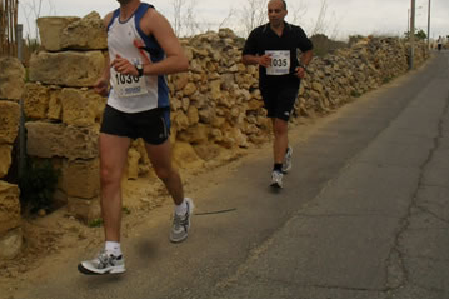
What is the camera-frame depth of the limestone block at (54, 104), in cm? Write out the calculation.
Opposite edges: (54, 88), (54, 121)
Physical size parallel to the image plane ~ 29.7 cm
Size in the image = 121 - 88 = 33 px
Focal length ~ 500 px
Depth = focal length * physical size / size in the image = 500 * 29.7 / 33 = 450.0 cm
